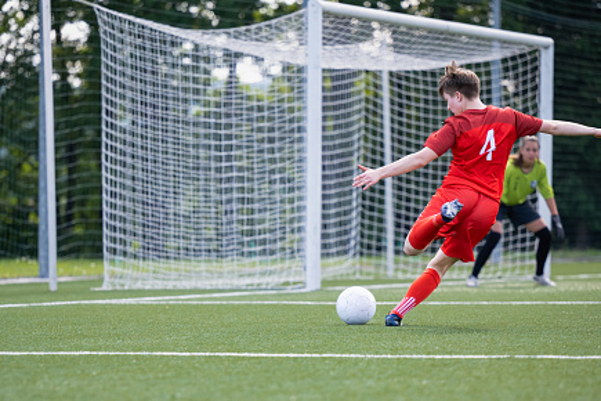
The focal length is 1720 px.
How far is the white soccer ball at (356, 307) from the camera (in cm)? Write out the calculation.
Edges: (335, 305), (376, 305)
Actual size ≈ 27.5 cm
Size in the image = 376 - 335 = 41 px
Depth = focal length * actual size / size in the image = 1720 * 27.5 / 41 = 1153.7 cm
